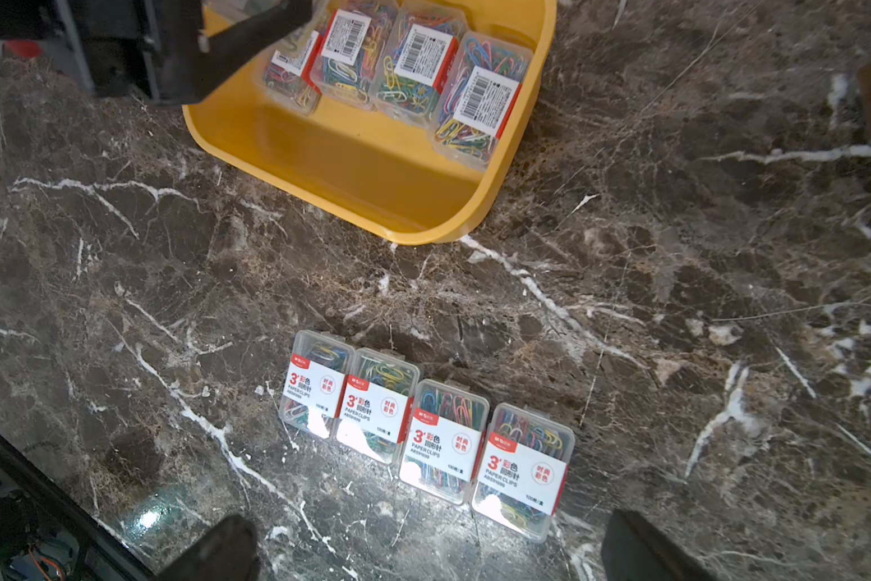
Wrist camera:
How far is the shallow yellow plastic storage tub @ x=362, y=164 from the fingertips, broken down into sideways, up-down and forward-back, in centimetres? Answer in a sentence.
For the tool tip to get to the shallow yellow plastic storage tub, move it 5.6 cm to the left, 5.7 cm up and 25.1 cm forward.
